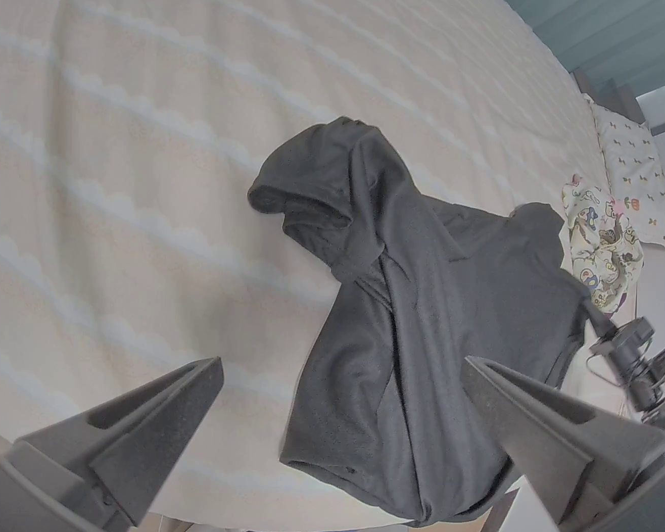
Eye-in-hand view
How far into the scene is the surface at (512, 51), counting from the camera, in m?
0.443 metres
Along the viewing direction, how far away is the surface at (199, 373), in m?
0.082 metres
Please report the distance between the lens and the surface at (335, 354). Measure in m.
0.195 metres
Estimate depth: the surface at (495, 240). Measure in m.
0.288 metres
Find the distance between the surface at (181, 156) and the camera. Measure in m.
0.167 metres
Depth of the surface at (578, 209) from the viewer, in m?
0.394 metres
How far is the surface at (238, 128) from where the picture was taken, in m?
0.185 metres
